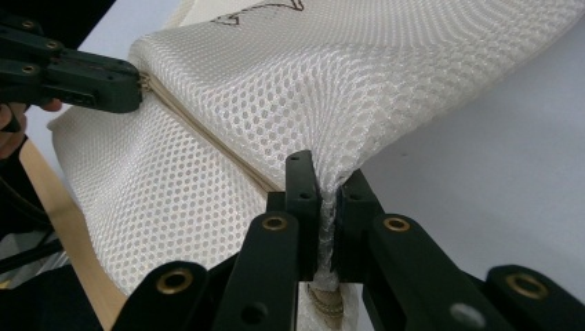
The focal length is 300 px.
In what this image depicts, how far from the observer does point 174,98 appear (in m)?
0.17

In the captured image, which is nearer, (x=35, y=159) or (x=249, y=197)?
(x=249, y=197)

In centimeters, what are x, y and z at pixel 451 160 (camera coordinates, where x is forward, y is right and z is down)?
(16.9, 9.1, -0.3)

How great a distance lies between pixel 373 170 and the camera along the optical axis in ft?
0.61

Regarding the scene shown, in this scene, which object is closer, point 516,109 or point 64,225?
point 516,109

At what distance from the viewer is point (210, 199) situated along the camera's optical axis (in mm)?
145

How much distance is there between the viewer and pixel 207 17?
327 mm

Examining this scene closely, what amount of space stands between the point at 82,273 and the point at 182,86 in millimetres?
240

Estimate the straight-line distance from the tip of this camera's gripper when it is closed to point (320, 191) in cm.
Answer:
2.2

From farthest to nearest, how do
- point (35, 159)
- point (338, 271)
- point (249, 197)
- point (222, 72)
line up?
1. point (35, 159)
2. point (222, 72)
3. point (249, 197)
4. point (338, 271)

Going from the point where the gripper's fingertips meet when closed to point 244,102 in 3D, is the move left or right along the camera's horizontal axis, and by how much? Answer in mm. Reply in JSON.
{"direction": "left", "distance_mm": 30}

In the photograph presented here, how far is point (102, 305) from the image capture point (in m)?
0.26

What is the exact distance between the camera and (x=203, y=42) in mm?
184

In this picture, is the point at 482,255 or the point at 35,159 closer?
the point at 482,255

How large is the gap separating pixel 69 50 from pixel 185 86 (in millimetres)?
73

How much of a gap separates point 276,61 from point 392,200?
0.10 metres

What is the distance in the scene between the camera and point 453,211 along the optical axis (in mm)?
160

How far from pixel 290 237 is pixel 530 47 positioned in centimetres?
10.9

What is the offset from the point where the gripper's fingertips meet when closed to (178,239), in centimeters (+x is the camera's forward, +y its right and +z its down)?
(2.8, -6.2, 2.8)

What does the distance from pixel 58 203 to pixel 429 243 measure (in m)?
0.41

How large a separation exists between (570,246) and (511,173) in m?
0.04

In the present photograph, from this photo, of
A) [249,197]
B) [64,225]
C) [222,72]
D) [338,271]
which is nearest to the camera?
[338,271]

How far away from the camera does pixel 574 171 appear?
14.4cm

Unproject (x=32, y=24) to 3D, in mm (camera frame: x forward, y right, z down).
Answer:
(172, -150, -81)

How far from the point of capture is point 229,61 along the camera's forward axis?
0.18 meters

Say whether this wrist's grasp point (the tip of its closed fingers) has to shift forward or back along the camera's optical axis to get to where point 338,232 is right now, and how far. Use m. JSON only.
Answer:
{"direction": "back", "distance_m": 0.030}

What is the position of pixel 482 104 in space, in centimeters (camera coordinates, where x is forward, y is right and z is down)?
(17.3, 11.0, -3.5)
